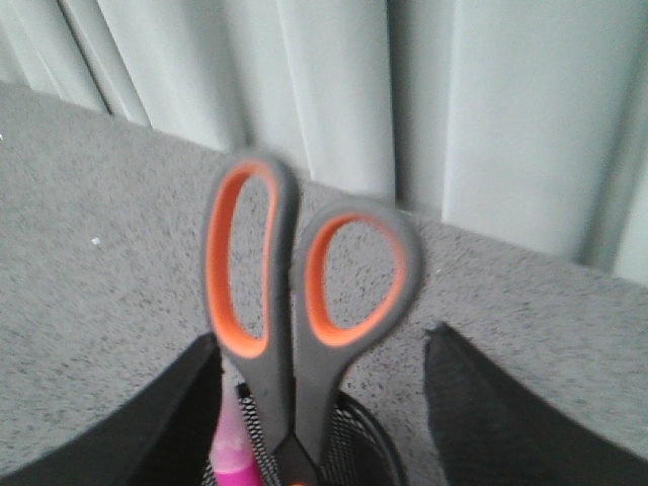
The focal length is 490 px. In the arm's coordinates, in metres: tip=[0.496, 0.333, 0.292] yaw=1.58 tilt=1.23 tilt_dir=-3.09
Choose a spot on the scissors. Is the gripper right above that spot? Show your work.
Scissors: pixel (303, 304)
Where the gripper would land: below the image
Gap right in the image ≈ -0.008 m
Gap up in the image ≈ 0.025 m
Image right, in the arm's axes = (cos(yaw), sin(yaw)) = (cos(1.58), sin(1.58)) = (-0.009, 1.000)
Image up, in the arm's axes = (-sin(yaw), cos(yaw)) = (-1.000, -0.009)
Move = gap right × image right + gap up × image up = -0.008 × (-0.009, 1.000) + 0.025 × (-1.000, -0.009) = (-0.025, -0.008) m
New position = tip + move = (0.496, 0.333) + (-0.025, -0.008) = (0.471, 0.325) m
Length of the move = √((-0.025)² + (-0.008)²) = 0.026 m
Lined up (within 0.02 m)? 0.026 ≥ 0.02, so no
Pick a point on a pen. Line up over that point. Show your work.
Pen: pixel (232, 460)
Where the gripper would land: below the image
Gap right in the image ≈ -0.043 m
Gap up in the image ≈ 0.011 m
Image right, in the arm's axes = (cos(yaw), sin(yaw)) = (cos(1.58), sin(1.58)) = (-0.009, 1.000)
Image up, in the arm's axes = (-sin(yaw), cos(yaw)) = (-1.000, -0.009)
Move = gap right × image right + gap up × image up = -0.043 × (-0.009, 1.000) + 0.011 × (-1.000, -0.009) = (-0.011, -0.043) m
New position = tip + move = (0.496, 0.333) + (-0.011, -0.043) = (0.485, 0.290) m
Length of the move = √((-0.011)² + (-0.043)²) = 0.044 m
Already lined up (within 0.02 m)? 0.044 ≥ 0.02, so no
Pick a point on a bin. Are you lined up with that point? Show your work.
Bin: pixel (360, 450)
Where the gripper would land: below the image
Gap right in the image ≈ 0.000 m
Gap up in the image ≈ 0.013 m
Image right, in the arm's axes = (cos(yaw), sin(yaw)) = (cos(1.58), sin(1.58)) = (-0.009, 1.000)
Image up, in the arm's axes = (-sin(yaw), cos(yaw)) = (-1.000, -0.009)
Move = gap right × image right + gap up × image up = 0.000 × (-0.009, 1.000) + 0.013 × (-1.000, -0.009) = (-0.013, 0.000) m
New position = tip + move = (0.496, 0.333) + (-0.013, 0.000) = (0.483, 0.333) m
Length of the move = √((-0.013)² + 0.000²) = 0.013 m
Lined up (within 0.02 m)? 0.013 < 0.02, so yes
